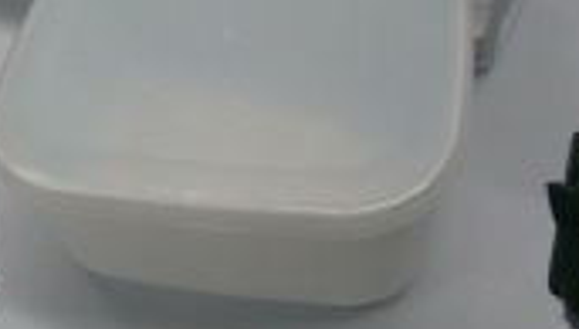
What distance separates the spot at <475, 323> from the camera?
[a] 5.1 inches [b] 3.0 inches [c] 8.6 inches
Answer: [c]
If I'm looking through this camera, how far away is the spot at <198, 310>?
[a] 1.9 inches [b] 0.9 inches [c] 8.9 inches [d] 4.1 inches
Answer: [c]
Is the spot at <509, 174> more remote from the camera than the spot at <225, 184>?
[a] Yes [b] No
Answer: [a]
